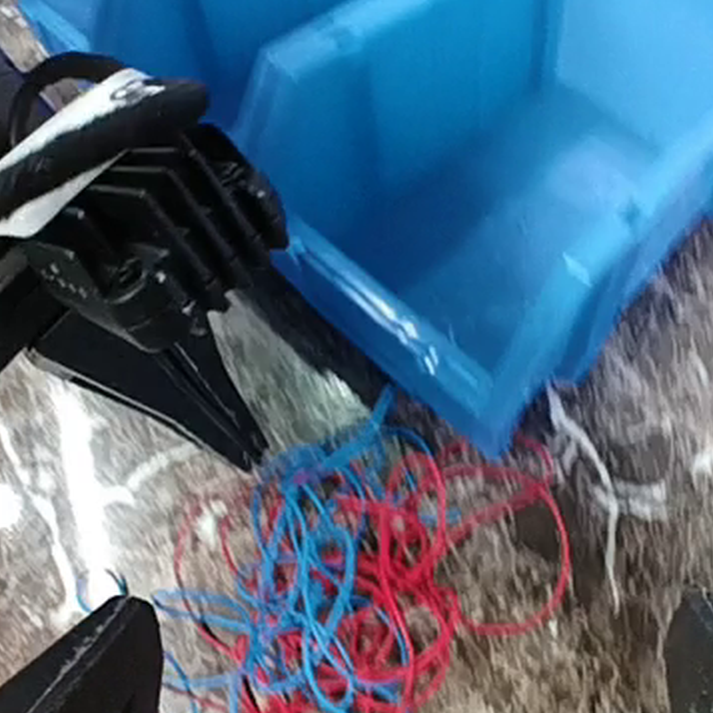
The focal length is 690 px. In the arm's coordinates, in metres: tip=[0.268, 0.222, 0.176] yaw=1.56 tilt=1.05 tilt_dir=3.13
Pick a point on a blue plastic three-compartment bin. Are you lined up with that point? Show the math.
Blue plastic three-compartment bin: pixel (494, 102)
Spot straight below the gripper: (417, 681)
Offset right in the image ≈ 0.045 m
Offset up in the image ≈ 0.294 m
Image right, in the arm's axes = (cos(yaw), sin(yaw)) = (cos(1.56), sin(1.56)) = (0.011, 1.000)
Image up, in the arm's axes = (-sin(yaw), cos(yaw)) = (-1.000, 0.011)
Move = offset right * image right + offset up * image up = 0.045 * (0.011, 1.000) + 0.294 * (-1.000, 0.011) = (-0.294, 0.048) m
Target = tip + move = (0.268, 0.222) + (-0.294, 0.048) = (-0.026, 0.270) m
Distance to move = sqrt((-0.294)^2 + 0.048^2) = 0.298 m
Lined up (within 0.02 m)? 0.298 >= 0.02, so no
